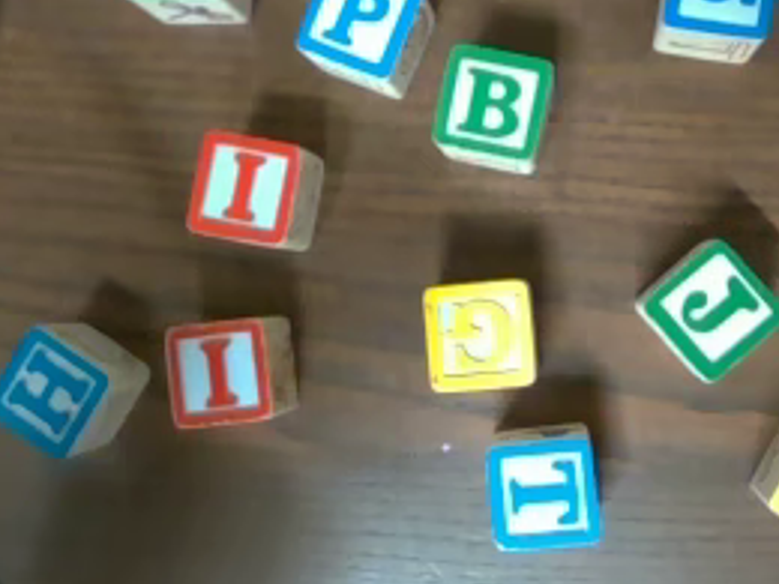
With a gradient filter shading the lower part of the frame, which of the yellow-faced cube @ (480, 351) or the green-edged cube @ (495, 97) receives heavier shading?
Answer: The yellow-faced cube
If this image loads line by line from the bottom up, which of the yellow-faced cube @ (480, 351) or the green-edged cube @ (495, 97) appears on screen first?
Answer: The yellow-faced cube
